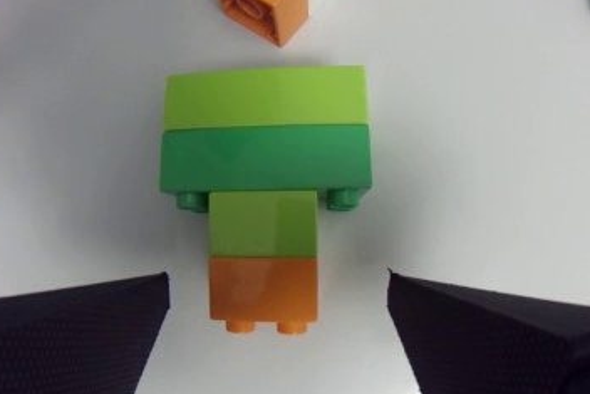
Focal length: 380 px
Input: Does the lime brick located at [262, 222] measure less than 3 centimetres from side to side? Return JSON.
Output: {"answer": true}
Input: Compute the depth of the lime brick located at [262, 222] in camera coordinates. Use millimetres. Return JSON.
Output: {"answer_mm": 108}
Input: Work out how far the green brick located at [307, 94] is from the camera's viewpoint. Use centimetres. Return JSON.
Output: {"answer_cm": 11.1}
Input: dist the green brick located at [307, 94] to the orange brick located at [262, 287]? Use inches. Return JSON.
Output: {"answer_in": 2.3}
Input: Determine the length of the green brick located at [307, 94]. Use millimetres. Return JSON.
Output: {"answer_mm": 62}
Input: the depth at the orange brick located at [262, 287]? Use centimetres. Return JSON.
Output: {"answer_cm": 10.5}
